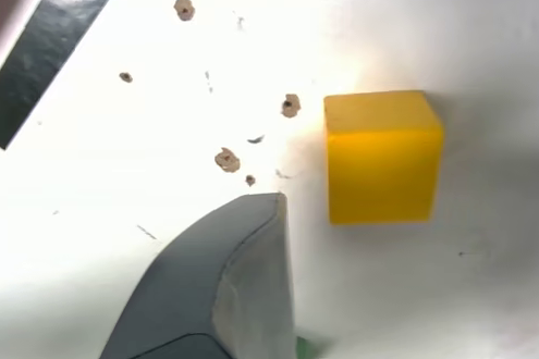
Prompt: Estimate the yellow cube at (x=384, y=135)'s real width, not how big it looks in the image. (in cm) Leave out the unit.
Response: 4.0

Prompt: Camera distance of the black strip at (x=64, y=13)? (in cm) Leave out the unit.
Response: 16.6

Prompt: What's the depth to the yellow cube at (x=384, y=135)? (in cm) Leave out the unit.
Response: 14.7

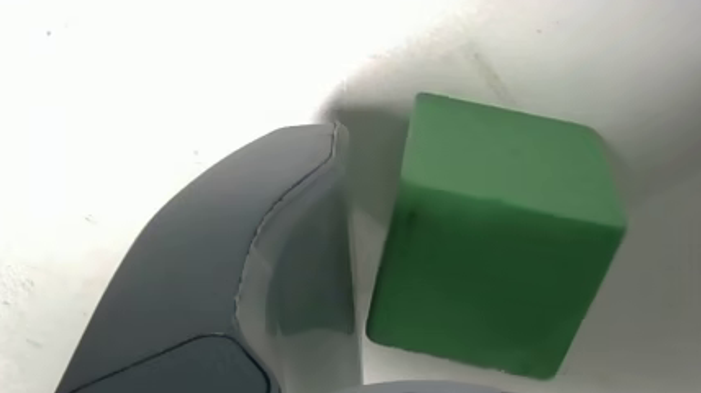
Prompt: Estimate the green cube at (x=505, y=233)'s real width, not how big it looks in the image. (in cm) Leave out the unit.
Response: 3.9

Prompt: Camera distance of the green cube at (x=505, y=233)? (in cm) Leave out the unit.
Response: 11.2

